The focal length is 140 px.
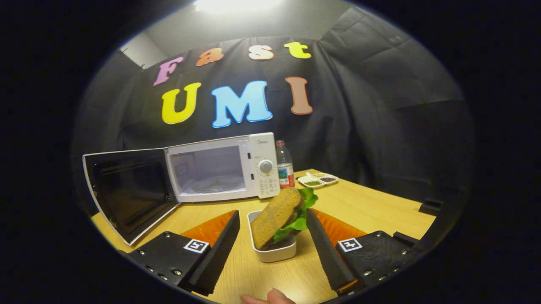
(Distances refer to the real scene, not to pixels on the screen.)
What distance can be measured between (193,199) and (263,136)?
0.352 metres

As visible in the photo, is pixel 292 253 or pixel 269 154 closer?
pixel 292 253

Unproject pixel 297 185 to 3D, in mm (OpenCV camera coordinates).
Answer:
(96, 134, 563)

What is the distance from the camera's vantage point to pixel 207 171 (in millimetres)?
466

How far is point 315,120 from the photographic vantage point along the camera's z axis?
802 millimetres

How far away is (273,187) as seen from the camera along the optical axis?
17.37 inches

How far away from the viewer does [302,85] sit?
77.3cm

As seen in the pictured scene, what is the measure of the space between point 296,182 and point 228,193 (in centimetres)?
30.6

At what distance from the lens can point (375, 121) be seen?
58.8 cm

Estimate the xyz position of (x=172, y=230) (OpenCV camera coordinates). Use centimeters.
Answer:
(-26.3, 21.6, 23.3)

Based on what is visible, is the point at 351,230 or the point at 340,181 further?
the point at 340,181

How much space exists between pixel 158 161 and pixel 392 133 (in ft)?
3.259

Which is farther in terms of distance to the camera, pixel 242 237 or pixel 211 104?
pixel 211 104

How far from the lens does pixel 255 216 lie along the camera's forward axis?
0.269 metres

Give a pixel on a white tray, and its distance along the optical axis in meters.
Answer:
[274,252], 0.156 meters

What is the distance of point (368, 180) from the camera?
0.686m

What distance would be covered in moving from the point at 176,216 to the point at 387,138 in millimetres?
970

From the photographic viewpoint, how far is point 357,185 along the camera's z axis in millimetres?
446
